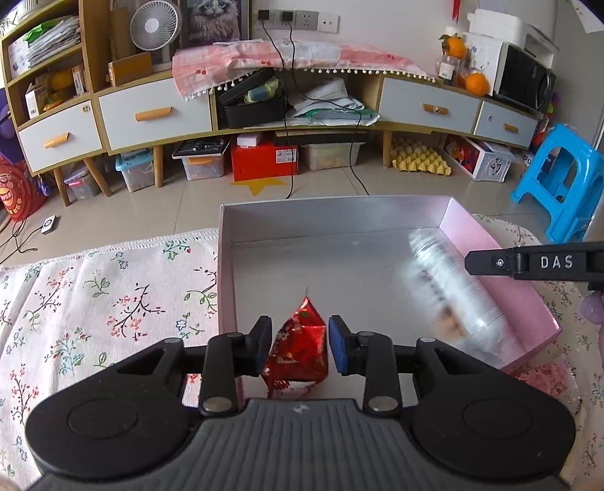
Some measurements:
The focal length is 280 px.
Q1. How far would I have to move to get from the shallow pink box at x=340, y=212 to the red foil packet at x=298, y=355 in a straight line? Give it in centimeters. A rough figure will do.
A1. 16cm

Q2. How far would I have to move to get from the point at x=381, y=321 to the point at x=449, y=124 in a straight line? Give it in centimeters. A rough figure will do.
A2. 104cm

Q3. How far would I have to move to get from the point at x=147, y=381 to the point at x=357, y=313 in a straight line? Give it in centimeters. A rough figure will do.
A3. 18cm

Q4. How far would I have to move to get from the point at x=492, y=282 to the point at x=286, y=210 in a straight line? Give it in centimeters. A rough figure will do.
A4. 21cm

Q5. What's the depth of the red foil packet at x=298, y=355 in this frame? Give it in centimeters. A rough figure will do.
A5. 14cm

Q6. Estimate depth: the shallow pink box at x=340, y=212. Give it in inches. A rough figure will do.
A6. 10in

